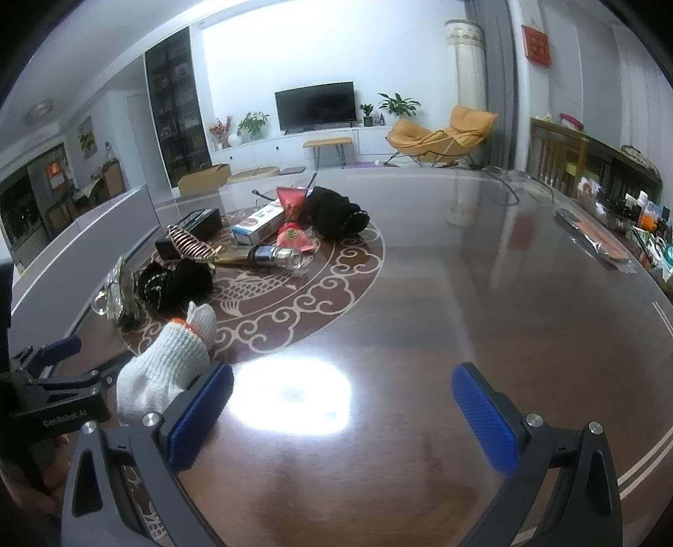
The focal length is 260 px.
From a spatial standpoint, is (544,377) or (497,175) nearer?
(544,377)

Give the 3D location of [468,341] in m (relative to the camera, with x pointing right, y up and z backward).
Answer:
(0.096, -0.040, -0.176)

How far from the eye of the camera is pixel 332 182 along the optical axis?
0.493 metres

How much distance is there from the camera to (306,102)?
233.4cm

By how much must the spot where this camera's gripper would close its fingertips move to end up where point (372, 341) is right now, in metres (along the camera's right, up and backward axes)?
(0.022, -0.002, -0.059)

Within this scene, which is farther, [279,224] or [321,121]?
[321,121]

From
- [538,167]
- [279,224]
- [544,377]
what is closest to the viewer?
[544,377]

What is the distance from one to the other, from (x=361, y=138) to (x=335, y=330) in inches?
108.70

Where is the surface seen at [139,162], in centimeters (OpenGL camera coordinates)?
(-334.0, 208.5, -291.5)

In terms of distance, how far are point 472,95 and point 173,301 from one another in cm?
290.7

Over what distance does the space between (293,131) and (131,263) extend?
9.352 ft

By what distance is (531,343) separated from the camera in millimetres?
163

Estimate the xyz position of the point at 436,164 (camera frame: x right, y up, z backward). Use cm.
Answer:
(77.6, 101.3, -184.6)

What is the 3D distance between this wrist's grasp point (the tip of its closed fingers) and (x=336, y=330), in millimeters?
71

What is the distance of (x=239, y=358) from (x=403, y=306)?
13.8cm

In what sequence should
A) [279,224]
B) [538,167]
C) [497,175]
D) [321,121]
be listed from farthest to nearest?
[321,121]
[538,167]
[497,175]
[279,224]

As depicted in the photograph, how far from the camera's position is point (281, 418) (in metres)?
0.146

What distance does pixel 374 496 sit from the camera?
105mm

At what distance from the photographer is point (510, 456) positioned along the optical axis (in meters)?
0.053

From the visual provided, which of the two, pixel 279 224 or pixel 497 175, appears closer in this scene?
pixel 279 224

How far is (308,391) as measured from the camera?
0.161 meters

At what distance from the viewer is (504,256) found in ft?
0.835

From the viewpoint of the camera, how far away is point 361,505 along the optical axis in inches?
4.00

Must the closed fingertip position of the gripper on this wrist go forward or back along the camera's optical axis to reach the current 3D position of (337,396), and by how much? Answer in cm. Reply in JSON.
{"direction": "forward", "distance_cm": 2.7}

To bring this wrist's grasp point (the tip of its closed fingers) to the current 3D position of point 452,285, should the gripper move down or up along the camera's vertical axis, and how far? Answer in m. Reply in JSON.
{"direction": "up", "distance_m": 0.039}

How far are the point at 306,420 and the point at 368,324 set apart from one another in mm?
89

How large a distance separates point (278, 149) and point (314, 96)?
74.5 centimetres
